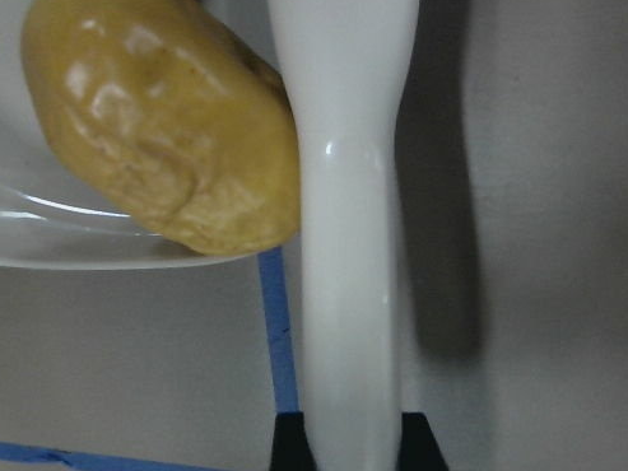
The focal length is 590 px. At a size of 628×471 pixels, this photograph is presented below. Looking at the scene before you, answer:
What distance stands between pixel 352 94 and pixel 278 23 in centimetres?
2.7

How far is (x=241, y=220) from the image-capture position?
0.16 m

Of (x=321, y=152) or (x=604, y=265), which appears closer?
(x=321, y=152)

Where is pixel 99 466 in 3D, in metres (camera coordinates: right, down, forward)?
(-0.097, 0.105, 0.266)

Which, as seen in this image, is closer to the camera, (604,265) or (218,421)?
(604,265)

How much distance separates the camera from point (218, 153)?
0.15m

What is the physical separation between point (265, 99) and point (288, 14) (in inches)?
0.84

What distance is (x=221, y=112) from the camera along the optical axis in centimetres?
15.0

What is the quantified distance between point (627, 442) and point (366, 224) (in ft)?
0.40

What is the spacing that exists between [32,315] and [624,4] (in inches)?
9.98

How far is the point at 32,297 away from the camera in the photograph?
0.26 metres

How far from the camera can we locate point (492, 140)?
0.609ft

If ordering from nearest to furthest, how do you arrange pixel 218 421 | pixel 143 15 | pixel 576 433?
1. pixel 143 15
2. pixel 576 433
3. pixel 218 421

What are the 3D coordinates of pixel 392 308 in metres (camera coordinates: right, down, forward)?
(0.020, 0.018, 0.147)

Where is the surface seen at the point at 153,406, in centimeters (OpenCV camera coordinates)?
(-6.8, 7.3, 25.0)

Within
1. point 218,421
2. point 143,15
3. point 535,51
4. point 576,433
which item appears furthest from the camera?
point 218,421

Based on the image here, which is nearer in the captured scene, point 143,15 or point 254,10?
point 143,15

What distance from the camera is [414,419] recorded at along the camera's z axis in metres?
0.15

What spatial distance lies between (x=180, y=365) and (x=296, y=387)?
51mm

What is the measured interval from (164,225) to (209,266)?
0.07 metres

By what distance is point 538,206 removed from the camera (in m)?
0.19

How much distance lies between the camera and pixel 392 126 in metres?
0.15

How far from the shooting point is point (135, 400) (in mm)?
253
